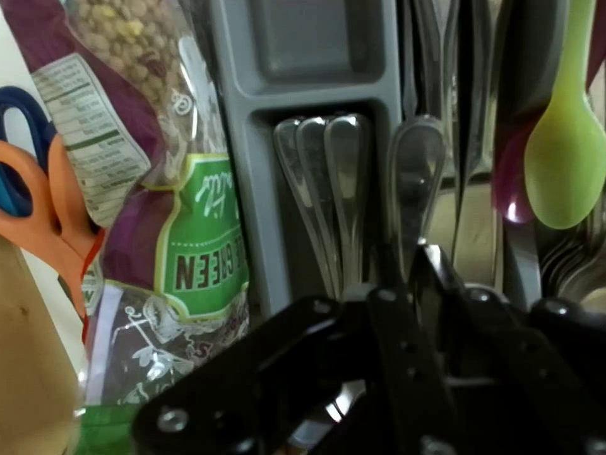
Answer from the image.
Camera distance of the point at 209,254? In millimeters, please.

172 millimeters

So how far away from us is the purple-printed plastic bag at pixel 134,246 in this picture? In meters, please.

0.17 meters

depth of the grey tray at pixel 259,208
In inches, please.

9 inches

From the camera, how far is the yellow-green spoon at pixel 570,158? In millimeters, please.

194 millimeters

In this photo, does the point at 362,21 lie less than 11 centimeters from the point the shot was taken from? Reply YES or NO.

NO

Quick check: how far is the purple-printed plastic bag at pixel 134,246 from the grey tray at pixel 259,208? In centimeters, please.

6 centimeters

